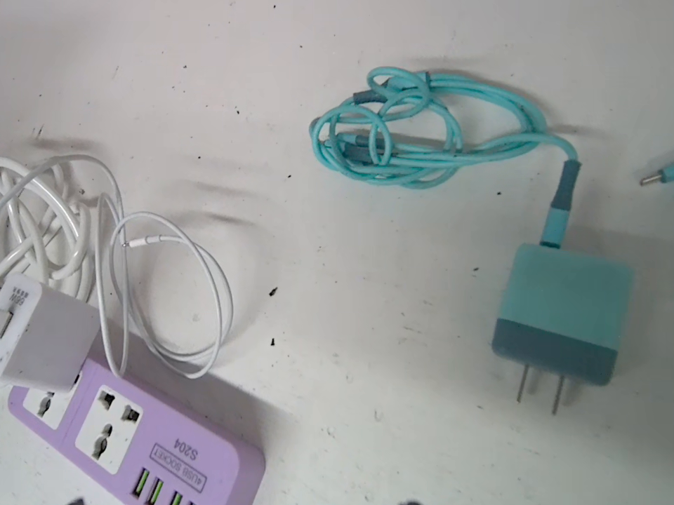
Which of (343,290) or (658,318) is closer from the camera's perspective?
(658,318)

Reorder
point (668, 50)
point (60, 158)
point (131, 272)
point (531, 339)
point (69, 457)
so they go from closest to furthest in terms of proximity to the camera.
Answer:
point (531, 339)
point (69, 457)
point (668, 50)
point (131, 272)
point (60, 158)

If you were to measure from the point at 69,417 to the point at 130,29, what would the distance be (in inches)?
12.83

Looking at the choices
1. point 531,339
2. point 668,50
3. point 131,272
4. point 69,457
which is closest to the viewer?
point 531,339

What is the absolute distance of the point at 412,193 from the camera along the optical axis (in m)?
0.276

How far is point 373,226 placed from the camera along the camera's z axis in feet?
0.900

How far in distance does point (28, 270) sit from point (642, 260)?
0.377 metres

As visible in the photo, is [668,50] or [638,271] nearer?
[638,271]

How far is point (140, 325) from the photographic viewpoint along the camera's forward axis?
282 mm

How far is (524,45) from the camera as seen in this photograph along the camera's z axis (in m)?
0.293

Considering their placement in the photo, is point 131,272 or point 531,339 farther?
point 131,272

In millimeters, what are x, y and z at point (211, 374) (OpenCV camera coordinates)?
(-73, 66, 264)

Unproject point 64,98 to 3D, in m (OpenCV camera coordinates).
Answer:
(-0.250, -0.133, 0.395)

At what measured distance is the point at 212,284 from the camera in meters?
0.280

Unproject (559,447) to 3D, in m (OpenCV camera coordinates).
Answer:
(0.088, 0.076, 0.217)

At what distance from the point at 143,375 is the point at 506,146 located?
23.4 cm

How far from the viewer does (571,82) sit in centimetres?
27.8

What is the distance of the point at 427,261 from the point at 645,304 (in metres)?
0.089

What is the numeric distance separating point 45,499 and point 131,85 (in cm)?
29.8

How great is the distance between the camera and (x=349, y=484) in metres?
0.228

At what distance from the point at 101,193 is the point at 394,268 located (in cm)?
22.4

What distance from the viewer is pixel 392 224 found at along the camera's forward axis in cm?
27.2

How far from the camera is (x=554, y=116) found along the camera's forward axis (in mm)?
273
